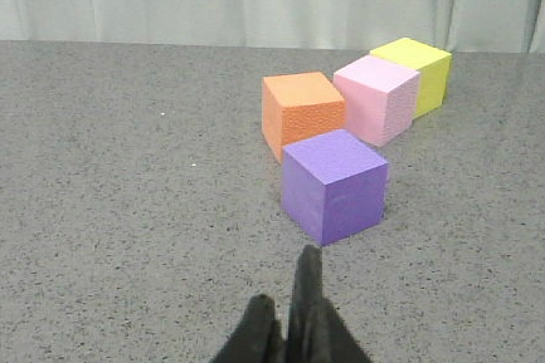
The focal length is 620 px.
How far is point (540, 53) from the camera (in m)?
0.805
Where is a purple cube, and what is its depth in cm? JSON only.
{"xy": [334, 176], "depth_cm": 44.6}
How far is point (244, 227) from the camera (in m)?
0.489
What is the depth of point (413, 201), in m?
0.526
